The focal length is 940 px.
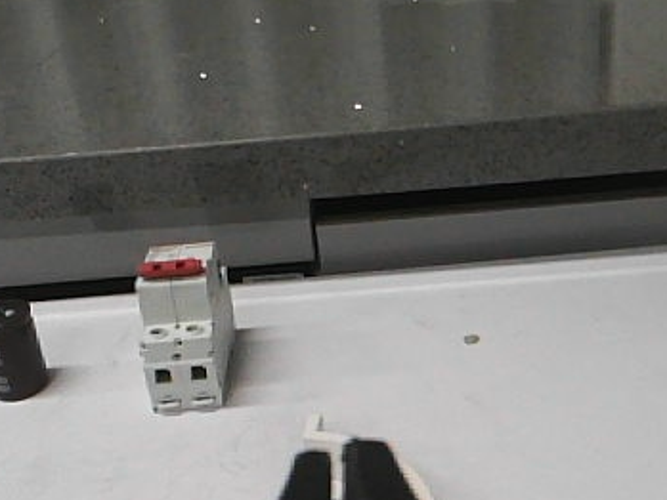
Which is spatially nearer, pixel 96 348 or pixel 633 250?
pixel 96 348

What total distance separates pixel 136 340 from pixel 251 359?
7.4 centimetres

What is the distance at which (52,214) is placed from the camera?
1.836 ft

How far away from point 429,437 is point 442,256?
17.5 centimetres

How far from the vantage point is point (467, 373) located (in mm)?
476

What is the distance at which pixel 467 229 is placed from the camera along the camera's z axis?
0.575m

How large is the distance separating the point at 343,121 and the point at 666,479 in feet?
0.890

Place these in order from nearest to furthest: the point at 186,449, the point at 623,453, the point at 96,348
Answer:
the point at 623,453
the point at 186,449
the point at 96,348

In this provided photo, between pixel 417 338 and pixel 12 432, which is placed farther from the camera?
pixel 417 338

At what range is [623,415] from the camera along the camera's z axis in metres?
0.433

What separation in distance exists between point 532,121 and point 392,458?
17.58 inches

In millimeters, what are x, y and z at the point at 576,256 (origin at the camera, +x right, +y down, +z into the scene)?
(149, 4, 578)

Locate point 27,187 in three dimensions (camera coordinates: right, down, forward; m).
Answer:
(-0.179, -0.036, 0.553)

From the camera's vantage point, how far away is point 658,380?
45.3cm

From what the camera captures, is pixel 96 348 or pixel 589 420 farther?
pixel 96 348

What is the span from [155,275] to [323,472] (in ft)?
1.180

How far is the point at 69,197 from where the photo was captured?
0.555 m

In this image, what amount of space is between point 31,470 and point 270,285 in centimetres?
19.4

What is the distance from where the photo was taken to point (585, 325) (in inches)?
19.92

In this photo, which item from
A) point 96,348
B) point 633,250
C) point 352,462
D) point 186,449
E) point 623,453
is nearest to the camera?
point 352,462

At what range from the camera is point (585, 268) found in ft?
1.849

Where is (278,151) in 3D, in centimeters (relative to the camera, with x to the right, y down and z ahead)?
(-3.2, -5.7, 54.1)

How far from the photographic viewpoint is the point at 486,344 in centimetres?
49.8
